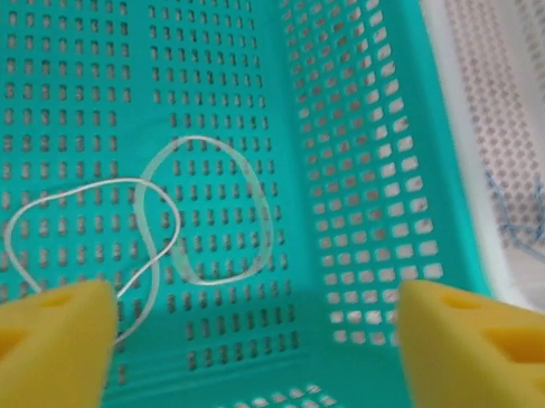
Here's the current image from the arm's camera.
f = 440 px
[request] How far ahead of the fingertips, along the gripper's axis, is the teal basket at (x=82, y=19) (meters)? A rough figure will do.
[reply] 0.20 meters.
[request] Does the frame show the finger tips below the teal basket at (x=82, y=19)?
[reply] Yes.
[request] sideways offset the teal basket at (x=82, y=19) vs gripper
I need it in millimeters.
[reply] 105 millimeters left.
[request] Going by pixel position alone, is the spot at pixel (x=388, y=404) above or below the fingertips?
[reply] Below.
